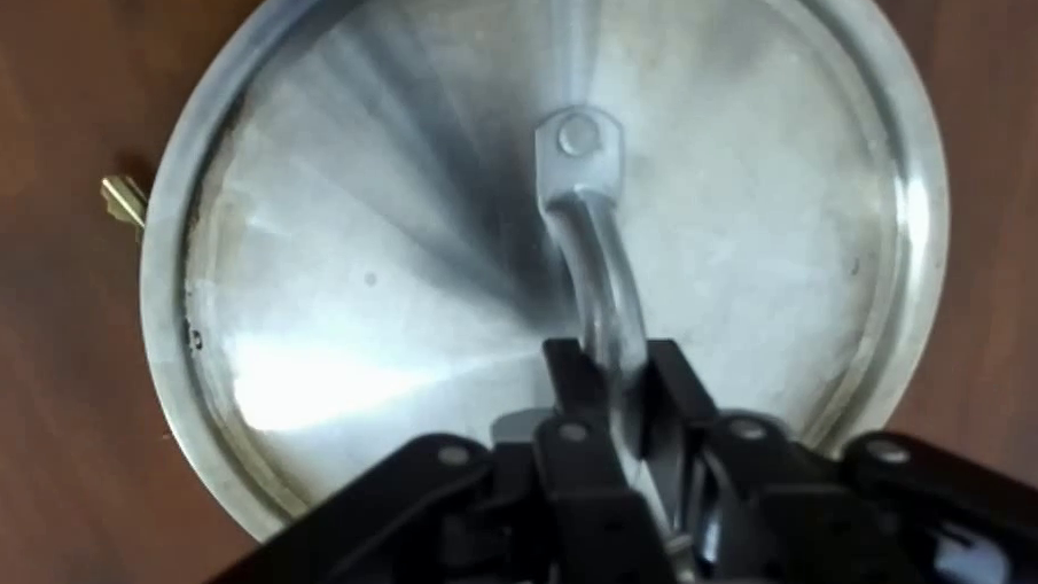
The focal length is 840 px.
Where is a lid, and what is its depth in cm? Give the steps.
Position in the image: (357, 293)
Endpoints: (144, 249), (933, 119)
Apparent span = sqrt((933 - 144)^2 + (249 - 119)^2) = 800 px
Physical span: about 17.4 cm
Distance from the camera = focal length * physical span / apparent span = 840 * 17.4 / 800 = 18.3 cm
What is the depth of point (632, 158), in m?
0.183
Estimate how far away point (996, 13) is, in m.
0.213
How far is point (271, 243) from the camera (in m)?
0.185
